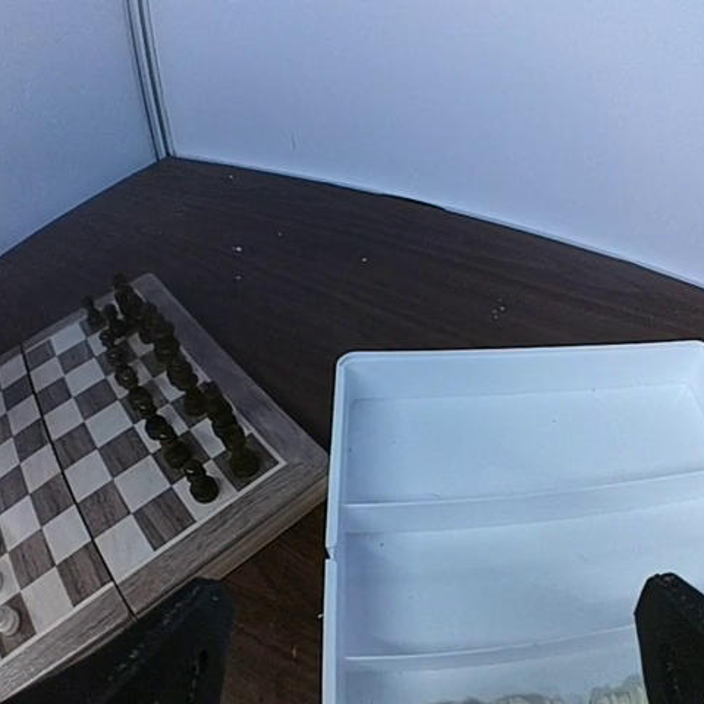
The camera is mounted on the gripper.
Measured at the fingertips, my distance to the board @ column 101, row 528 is 9 inches.
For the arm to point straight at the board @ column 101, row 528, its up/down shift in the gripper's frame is 4 inches down.
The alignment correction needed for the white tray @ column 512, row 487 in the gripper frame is 2 inches right and 4 inches down.
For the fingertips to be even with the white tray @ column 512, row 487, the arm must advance 7 inches.
